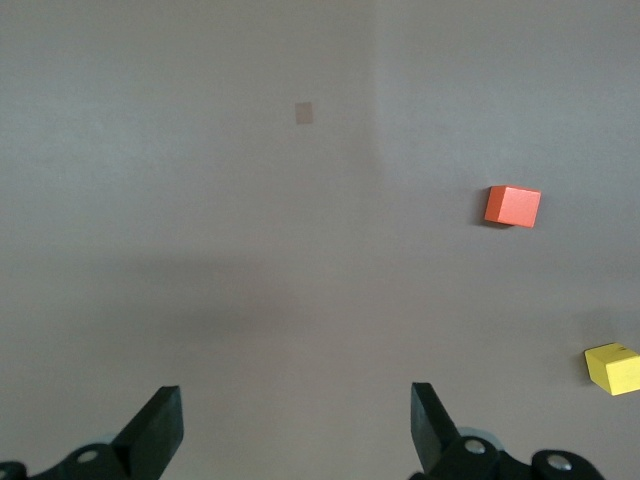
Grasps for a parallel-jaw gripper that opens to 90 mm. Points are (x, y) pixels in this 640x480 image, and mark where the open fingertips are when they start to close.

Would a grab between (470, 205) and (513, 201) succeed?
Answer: No

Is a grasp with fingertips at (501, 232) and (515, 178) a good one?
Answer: Yes

